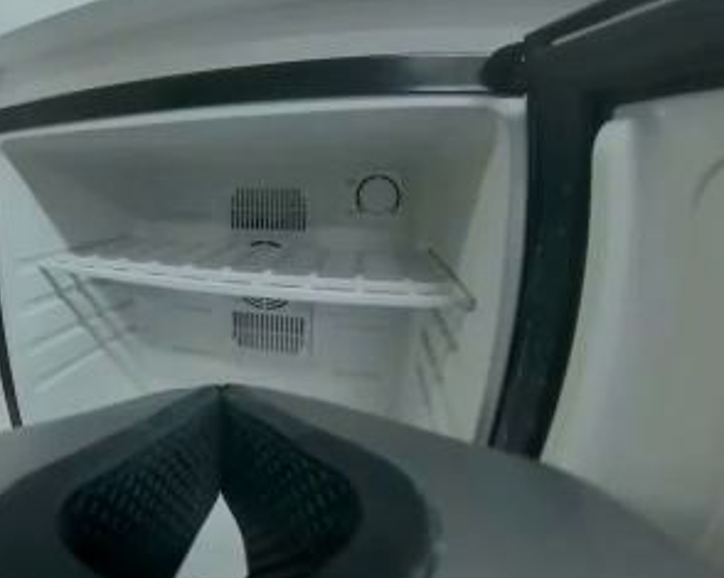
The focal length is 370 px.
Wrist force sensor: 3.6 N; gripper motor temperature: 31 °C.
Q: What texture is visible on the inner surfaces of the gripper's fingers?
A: A grid of small raised bumps or dimples
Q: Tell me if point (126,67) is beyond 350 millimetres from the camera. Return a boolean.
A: True
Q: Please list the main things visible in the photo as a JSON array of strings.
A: ["refrigerator compartment", "open door", "door seal", "shelf", "air vents", "round dial", "gripper fingers"]
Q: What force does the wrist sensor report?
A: The wrist force sensor reports 3.6 N.
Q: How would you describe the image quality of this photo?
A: The image is somewhat soft and low in resolution, with muted colours.
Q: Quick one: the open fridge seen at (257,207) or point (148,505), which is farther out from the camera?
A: The open fridge seen at (257,207).
